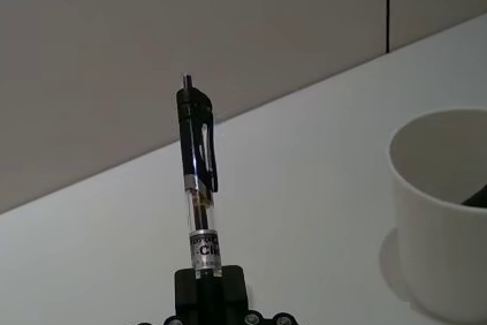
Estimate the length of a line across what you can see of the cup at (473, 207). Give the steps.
Actual size ≈ 12.9 cm
Edge pixels: (473, 108), (473, 323)
Size in pixels = 323 - 108 = 215 px
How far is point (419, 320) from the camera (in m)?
0.287
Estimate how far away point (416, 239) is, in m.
0.250
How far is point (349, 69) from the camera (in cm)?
56.1
